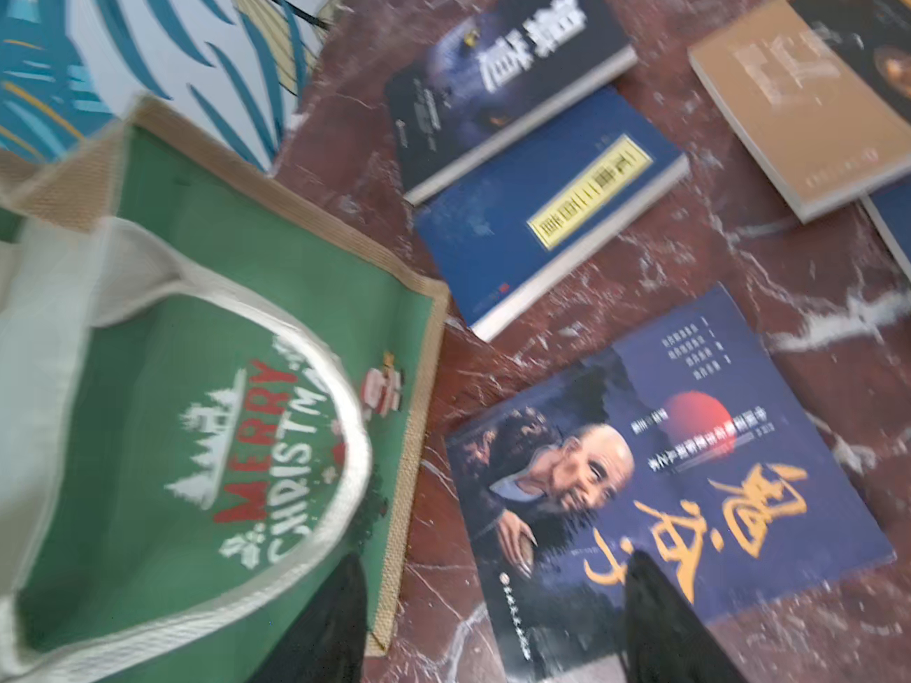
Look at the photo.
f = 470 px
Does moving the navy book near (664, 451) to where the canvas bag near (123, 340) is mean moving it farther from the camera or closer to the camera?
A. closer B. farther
A. closer
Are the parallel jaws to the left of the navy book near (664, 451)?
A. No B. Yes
B. Yes
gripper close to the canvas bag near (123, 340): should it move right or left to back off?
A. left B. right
B. right
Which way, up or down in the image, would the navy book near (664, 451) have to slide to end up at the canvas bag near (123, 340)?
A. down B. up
B. up
